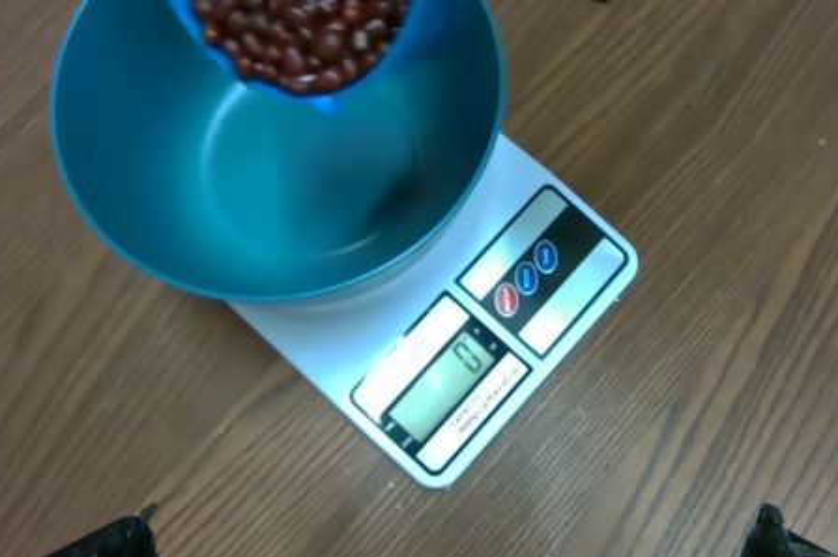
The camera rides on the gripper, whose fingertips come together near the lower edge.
The side-to-side move that centers the gripper on the display @ x=462, y=363 is 0.2 centimeters to the right.
The approach-axis offset between the TCP and the display @ x=462, y=363 is 17.9 centimeters.
